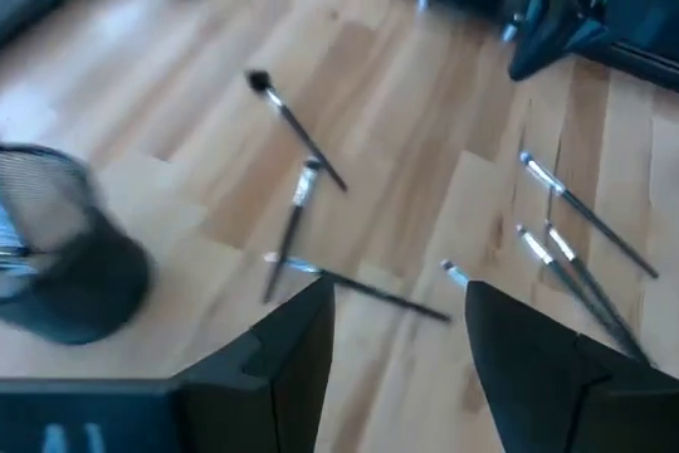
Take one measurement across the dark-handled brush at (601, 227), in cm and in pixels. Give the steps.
Real span ≈ 15.8 cm
Opposite edges: (520, 153), (655, 277)
Span in the image = √((655 − 520)² + (277 − 153)²) = 183 px
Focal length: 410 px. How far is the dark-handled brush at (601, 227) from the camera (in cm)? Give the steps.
Depth = focal length × real span ÷ span in the image = 410 × 15.8 ÷ 183 = 35.4 cm
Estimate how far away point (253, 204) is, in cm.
32.4
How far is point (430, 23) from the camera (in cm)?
45.5
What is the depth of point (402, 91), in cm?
40.2
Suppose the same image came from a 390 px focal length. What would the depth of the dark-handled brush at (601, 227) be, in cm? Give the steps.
Depth = focal length × real span ÷ span in the image = 390 × 15.8 ÷ 183 = 33.7 cm
